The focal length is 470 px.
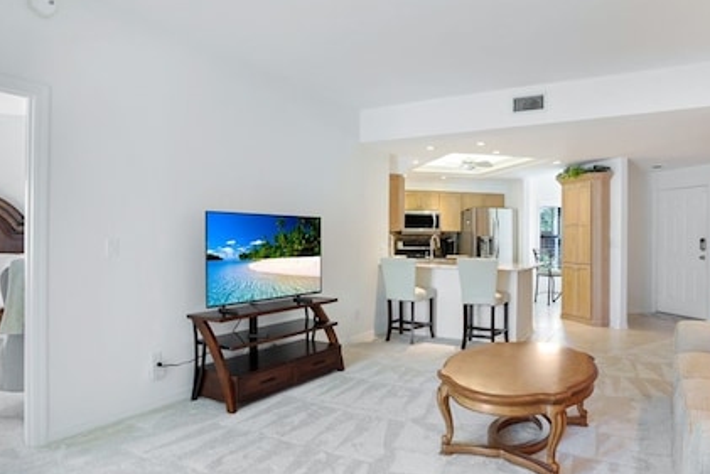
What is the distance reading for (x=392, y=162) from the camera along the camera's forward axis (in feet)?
20.8

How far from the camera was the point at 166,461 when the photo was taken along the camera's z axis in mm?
2532

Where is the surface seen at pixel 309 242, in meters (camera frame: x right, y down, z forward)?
(-0.40, 0.05, 4.27)

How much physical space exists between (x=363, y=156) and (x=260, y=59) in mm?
1996

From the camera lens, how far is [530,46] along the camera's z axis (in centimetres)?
340

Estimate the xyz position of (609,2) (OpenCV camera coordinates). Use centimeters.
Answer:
(151, -138, 273)

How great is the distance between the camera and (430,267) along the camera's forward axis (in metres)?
5.62

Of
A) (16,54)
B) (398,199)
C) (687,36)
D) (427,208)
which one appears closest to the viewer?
(16,54)

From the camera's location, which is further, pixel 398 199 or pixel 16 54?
pixel 398 199

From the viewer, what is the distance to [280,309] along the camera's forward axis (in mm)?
3674

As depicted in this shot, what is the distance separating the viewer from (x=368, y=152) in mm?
5678

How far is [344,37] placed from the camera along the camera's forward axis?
3385mm

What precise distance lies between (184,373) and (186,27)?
2.44m

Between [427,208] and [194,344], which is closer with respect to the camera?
[194,344]

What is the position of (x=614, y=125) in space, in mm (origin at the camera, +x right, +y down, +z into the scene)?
(2418, -1031, 4271)

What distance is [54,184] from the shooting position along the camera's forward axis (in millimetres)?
2806

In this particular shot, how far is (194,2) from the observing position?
293 centimetres

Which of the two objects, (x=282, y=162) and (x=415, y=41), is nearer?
(x=415, y=41)

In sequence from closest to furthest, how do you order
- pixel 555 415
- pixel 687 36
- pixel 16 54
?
pixel 555 415
pixel 16 54
pixel 687 36

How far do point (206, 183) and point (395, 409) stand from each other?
2195 mm

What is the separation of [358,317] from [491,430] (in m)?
2.75

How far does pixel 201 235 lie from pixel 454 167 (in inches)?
223

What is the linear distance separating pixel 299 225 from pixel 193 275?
3.25ft
